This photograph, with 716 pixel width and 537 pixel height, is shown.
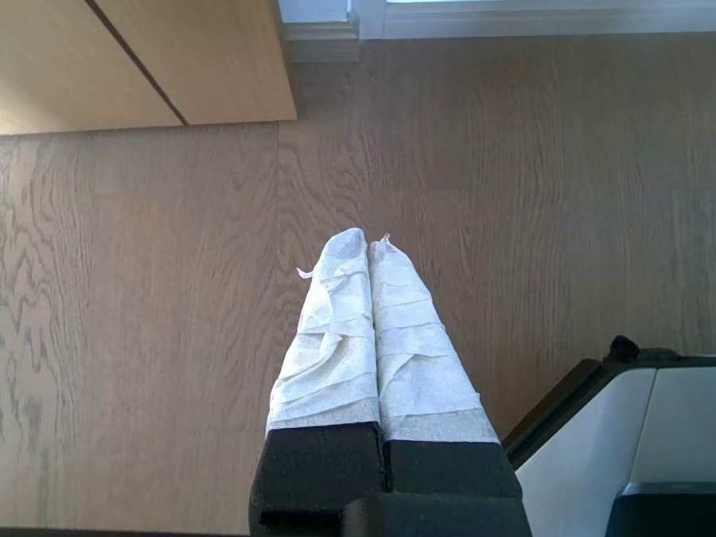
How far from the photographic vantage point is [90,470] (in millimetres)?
659

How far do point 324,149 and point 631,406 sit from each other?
478 millimetres

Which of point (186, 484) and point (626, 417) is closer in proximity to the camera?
point (626, 417)

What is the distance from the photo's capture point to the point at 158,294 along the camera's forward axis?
27.02 inches

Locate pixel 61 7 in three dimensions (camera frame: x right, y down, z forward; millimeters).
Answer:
(-257, -227, 427)

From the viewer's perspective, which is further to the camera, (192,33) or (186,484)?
(186,484)

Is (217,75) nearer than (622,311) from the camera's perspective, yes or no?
Yes

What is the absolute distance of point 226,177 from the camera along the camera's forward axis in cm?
70.9

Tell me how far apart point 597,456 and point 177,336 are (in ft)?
1.660

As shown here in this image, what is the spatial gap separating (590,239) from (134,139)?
64.0 centimetres

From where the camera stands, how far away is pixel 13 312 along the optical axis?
67.5 centimetres

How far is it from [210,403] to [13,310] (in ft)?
1.003

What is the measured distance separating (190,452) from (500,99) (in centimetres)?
63.9

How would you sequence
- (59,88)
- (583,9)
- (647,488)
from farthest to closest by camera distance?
(583,9) → (59,88) → (647,488)

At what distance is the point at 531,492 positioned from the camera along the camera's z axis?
43.4 centimetres

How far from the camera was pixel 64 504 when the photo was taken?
65.4 centimetres

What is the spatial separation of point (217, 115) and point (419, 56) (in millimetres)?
297

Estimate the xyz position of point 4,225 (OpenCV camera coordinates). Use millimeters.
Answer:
(-499, -61, 685)

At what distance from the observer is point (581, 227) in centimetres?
71.9

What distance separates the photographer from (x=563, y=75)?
29.28 inches

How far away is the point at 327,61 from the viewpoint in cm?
73.1

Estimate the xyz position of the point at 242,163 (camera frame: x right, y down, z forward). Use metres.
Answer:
(-0.163, -0.146, 0.712)

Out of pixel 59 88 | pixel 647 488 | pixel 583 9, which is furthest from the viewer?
pixel 583 9
